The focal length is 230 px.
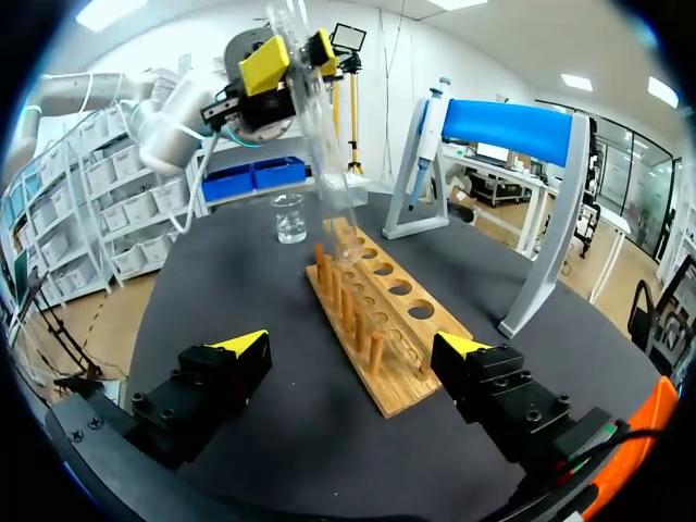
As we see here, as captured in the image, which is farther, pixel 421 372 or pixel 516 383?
pixel 421 372

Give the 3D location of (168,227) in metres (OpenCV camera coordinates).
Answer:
(-1.734, -0.244, 1.635)

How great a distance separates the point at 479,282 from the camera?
31.9 centimetres

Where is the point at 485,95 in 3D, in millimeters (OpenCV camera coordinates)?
(2211, -2636, 2648)

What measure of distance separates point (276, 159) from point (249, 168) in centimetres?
29.8

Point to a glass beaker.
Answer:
(288,218)

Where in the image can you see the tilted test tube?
[317,153]

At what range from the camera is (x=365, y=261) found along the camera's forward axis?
22.9 centimetres

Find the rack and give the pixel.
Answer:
(381, 314)

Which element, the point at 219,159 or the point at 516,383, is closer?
the point at 516,383

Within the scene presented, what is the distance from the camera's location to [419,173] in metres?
0.34

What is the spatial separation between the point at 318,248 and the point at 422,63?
3.18 metres

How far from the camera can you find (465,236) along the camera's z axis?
0.45m

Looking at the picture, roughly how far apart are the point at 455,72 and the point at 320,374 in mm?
3757

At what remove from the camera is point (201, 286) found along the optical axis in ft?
1.08

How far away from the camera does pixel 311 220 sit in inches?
20.92

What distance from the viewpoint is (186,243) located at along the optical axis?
0.47 m

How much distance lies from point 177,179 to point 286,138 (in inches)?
44.95

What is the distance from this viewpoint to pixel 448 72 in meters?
2.26

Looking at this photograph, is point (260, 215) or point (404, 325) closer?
point (404, 325)
